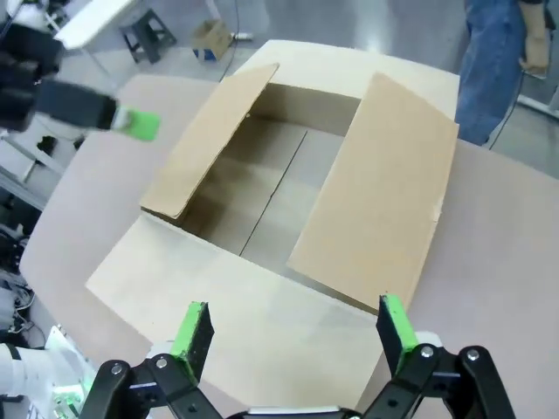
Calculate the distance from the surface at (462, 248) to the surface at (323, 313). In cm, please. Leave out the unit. 20
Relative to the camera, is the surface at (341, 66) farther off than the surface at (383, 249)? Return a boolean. True
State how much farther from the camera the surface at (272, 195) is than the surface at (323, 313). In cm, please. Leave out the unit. 20
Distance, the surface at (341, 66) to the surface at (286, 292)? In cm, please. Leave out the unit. 33
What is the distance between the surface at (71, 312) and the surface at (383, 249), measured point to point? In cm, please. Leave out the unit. 54
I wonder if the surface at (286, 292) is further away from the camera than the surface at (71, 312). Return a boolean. False
